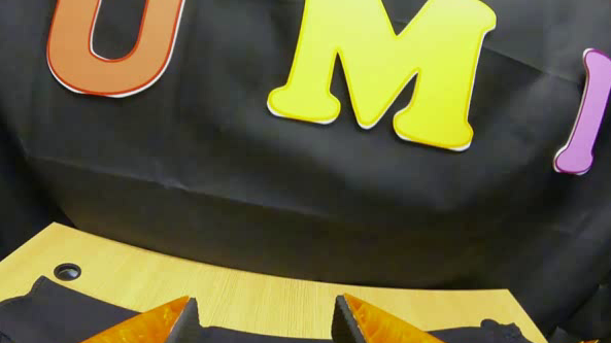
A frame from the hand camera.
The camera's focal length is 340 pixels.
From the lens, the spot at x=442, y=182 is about 22 inches away.
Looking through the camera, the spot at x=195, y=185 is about 21 inches away.
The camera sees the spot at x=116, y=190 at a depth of 21 inches.
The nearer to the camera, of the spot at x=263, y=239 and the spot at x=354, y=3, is the spot at x=354, y=3.
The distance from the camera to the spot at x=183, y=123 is 20 inches.
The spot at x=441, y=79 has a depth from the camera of 20 inches.
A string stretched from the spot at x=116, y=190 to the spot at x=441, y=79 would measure 24 inches.
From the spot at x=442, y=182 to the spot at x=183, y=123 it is 19 inches.
